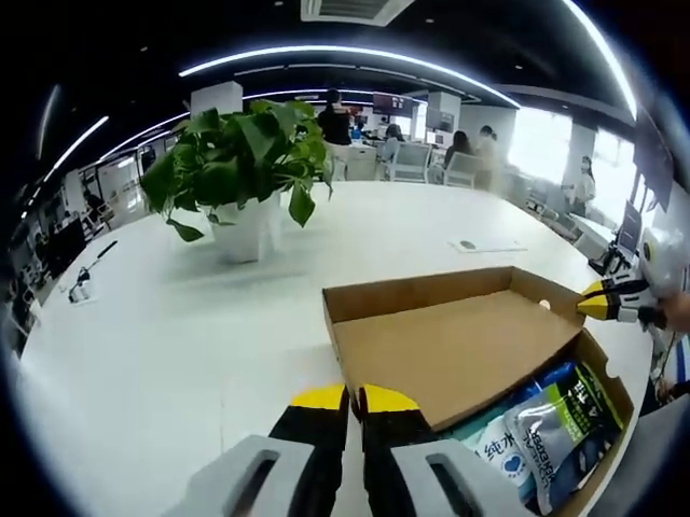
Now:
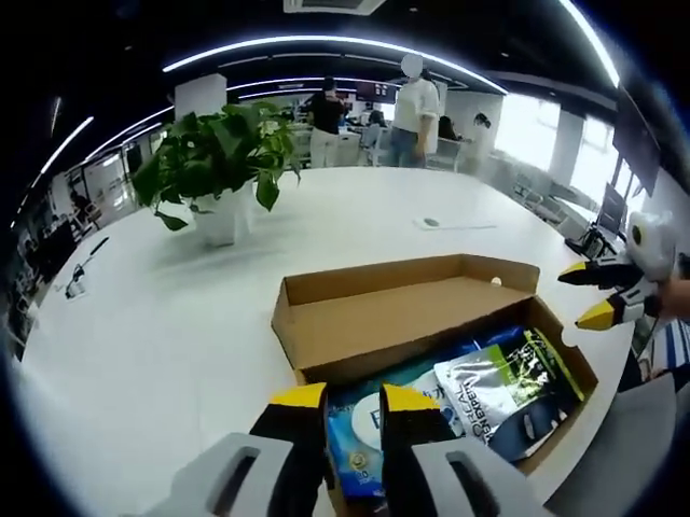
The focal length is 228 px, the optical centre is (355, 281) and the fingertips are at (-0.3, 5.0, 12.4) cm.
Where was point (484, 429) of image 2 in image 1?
[547, 470]
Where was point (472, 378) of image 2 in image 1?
[537, 422]
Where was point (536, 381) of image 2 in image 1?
[587, 417]
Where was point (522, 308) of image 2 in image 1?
[572, 342]
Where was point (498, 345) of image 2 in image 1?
[556, 384]
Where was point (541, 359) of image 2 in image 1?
[590, 393]
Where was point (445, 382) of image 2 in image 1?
[514, 430]
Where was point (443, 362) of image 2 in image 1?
[511, 409]
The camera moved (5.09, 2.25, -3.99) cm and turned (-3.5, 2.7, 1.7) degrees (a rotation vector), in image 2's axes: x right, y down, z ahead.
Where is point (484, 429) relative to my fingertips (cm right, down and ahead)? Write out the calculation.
In image 1: (547, 470)
Lens distortion: too large to triangulate
Depth by eye ≈ 13.9 cm
Right of the camera ≈ 10.8 cm
Down from the camera ≈ 12.5 cm
Offset = (right, down, depth) − fingertips = (10.8, 12.5, 13.9) − (-0.3, 5.0, 12.4) = (11.1, 7.5, 1.5) cm
Would the fingertips close on that exact spot? no
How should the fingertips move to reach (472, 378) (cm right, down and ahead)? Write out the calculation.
In image 1: (537, 422)
Lens distortion: too large to triangulate
Depth by eye ≈ 17.9 cm
Right of the camera ≈ 11.0 cm
Down from the camera ≈ 9.1 cm
Offset = (right, down, depth) − fingertips = (11.0, 9.1, 17.9) − (-0.3, 5.0, 12.4) = (11.3, 4.1, 5.5) cm
Would the fingertips close on that exact spot? no
